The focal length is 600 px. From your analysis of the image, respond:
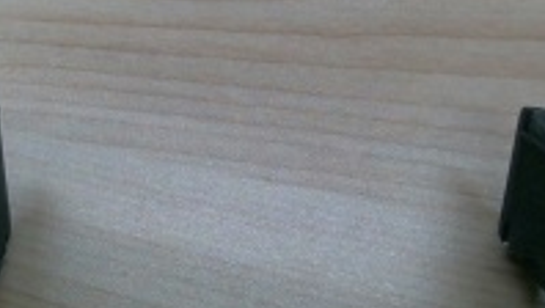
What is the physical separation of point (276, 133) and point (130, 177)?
0.028 meters

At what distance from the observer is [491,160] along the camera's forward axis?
0.115m

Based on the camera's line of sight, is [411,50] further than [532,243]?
Yes

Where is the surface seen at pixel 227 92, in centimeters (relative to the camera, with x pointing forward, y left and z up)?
(11.5, 0.9, 1.2)

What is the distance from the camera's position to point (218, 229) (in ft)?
0.343

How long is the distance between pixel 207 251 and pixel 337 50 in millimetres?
48

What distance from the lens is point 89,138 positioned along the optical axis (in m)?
0.108

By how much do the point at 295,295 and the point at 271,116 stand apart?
3.3 centimetres

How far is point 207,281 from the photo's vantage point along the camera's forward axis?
10.1cm

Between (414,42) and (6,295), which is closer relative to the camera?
(6,295)

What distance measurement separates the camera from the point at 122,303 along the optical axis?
0.098 m

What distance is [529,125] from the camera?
8.7 cm

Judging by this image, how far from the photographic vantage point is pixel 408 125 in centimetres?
11.6

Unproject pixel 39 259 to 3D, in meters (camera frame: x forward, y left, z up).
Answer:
(0.099, 0.039, -0.018)

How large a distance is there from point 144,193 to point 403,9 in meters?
0.066

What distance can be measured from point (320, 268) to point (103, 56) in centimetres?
5.8

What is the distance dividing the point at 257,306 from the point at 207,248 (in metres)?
0.012

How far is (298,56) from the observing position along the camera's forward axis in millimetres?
120

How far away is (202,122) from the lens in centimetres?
11.2

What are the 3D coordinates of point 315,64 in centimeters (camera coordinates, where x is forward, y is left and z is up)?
(11.9, -0.8, 1.8)
